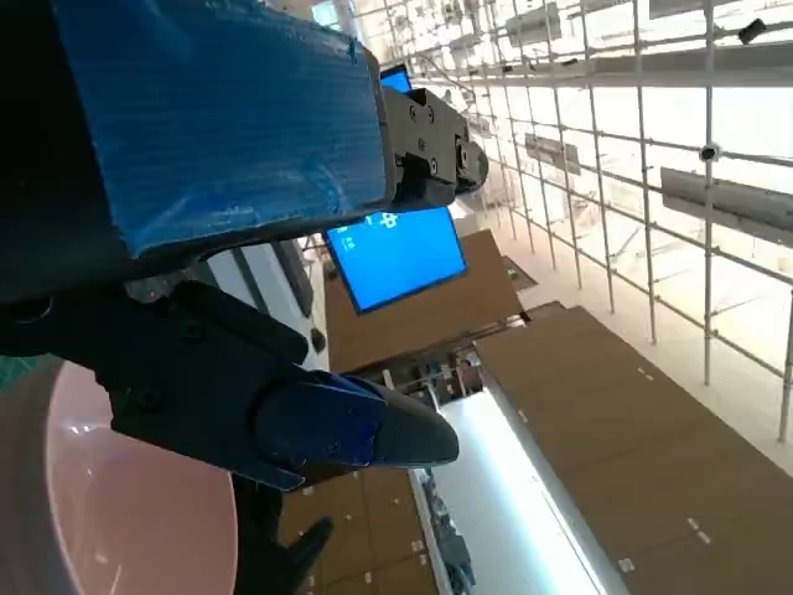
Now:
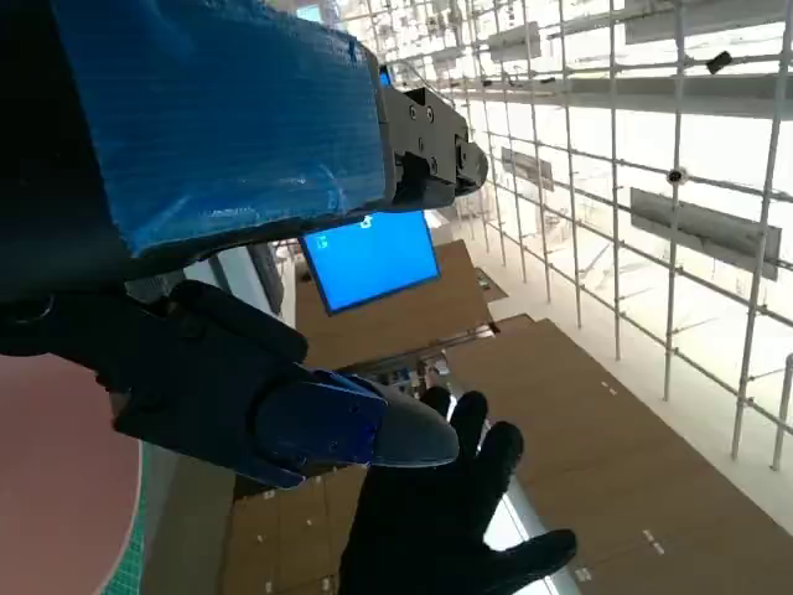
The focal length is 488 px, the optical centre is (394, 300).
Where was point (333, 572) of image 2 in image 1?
[375, 565]
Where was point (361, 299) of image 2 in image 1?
[389, 297]
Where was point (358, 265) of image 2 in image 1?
[385, 264]
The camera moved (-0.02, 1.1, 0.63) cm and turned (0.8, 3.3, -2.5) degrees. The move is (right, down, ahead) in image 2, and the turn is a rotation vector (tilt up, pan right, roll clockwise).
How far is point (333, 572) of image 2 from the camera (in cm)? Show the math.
In image 1: (375, 565)
Lens distortion: small
Without the rotation = (375, 565) rotated by (-0.8, -3.3, 2.5) degrees = (335, 573)
Disparity in x = 335 - 333 = 2 px, too small to triangulate
Depth by eye ≈ 216.9 cm
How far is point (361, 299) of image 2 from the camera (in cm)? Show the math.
In image 1: (389, 297)
Lens distortion: small
Without the rotation = (389, 297) rotated by (-0.8, -3.3, 2.5) degrees = (361, 303)
Disparity in y = 303 - 299 = 4 px, too small to triangulate
Depth by eye ≈ 135.3 cm
